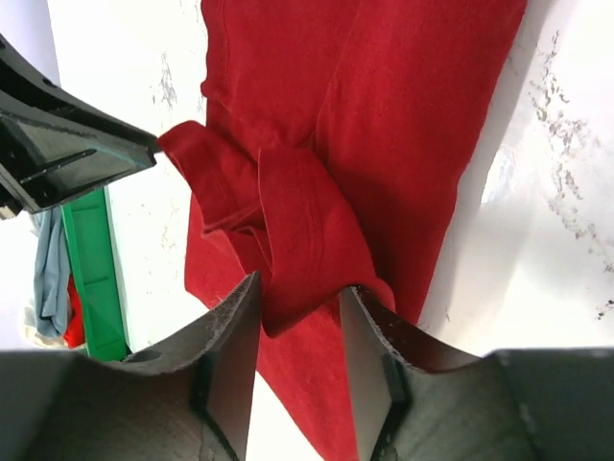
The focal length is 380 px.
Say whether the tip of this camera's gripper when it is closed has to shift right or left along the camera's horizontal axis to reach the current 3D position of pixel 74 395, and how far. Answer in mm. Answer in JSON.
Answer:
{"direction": "left", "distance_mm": 20}

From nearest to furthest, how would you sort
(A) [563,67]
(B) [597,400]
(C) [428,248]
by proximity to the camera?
1. (B) [597,400]
2. (A) [563,67]
3. (C) [428,248]

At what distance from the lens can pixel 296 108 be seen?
8.17 inches

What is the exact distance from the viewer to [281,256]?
147 millimetres

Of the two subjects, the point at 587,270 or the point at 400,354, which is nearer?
the point at 400,354

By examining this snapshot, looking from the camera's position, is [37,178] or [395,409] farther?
[37,178]

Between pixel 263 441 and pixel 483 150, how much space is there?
0.32 m

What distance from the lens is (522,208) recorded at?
0.14 metres

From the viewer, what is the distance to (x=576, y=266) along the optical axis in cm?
13.5

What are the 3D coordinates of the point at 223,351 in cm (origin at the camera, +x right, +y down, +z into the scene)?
(-1.7, 2.5, 7.8)

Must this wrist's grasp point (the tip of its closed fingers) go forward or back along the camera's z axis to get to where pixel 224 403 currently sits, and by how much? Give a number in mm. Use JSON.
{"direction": "back", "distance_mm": 70}

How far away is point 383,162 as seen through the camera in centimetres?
16.2

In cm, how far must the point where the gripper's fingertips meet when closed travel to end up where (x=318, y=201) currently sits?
3.7

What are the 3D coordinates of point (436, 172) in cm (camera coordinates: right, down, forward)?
(5.3, -2.4, 15.0)

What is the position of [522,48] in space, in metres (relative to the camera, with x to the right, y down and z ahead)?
(0.078, -0.066, 0.133)

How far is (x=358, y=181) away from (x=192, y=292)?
0.718 ft

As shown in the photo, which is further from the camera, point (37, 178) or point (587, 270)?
point (37, 178)

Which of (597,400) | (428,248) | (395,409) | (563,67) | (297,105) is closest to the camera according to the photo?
(597,400)

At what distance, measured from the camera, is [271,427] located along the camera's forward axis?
0.33m

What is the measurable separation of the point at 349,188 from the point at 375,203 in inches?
0.59

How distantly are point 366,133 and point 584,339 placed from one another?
116 mm

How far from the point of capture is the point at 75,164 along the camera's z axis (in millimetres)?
245

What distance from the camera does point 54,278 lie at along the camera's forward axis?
548 mm

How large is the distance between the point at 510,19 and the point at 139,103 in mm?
376

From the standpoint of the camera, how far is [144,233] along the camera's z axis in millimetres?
477

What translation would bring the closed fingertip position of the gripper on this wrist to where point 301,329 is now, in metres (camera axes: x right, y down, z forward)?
(0.000, 0.037, 0.071)

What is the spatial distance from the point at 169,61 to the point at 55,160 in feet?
0.48
